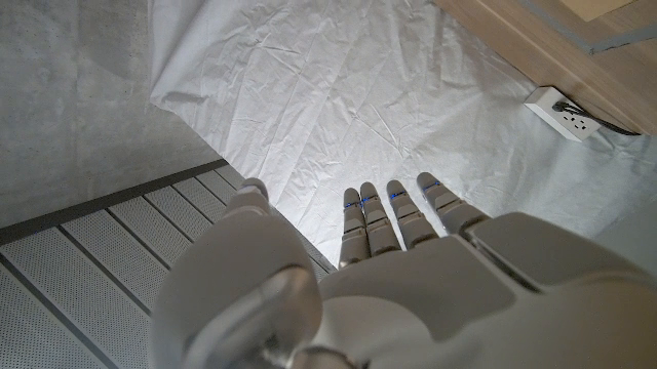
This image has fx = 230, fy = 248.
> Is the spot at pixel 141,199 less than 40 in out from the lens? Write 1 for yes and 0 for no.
0
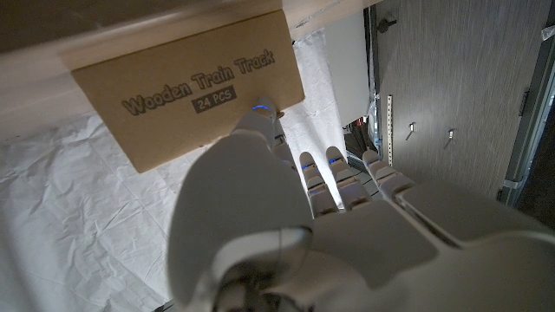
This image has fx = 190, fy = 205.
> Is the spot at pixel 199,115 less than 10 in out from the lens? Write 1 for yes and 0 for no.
1
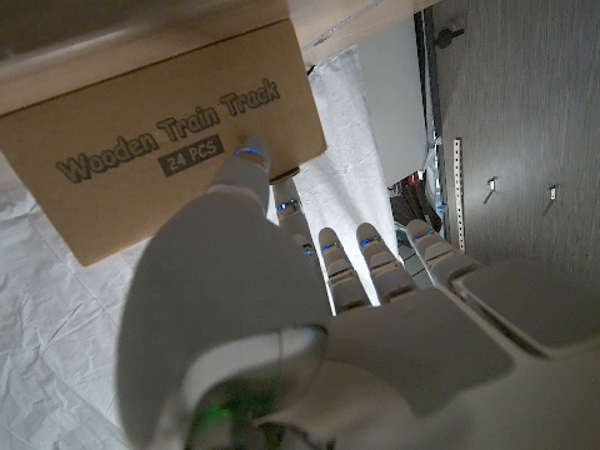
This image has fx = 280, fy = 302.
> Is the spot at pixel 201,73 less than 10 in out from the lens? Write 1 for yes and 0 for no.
1
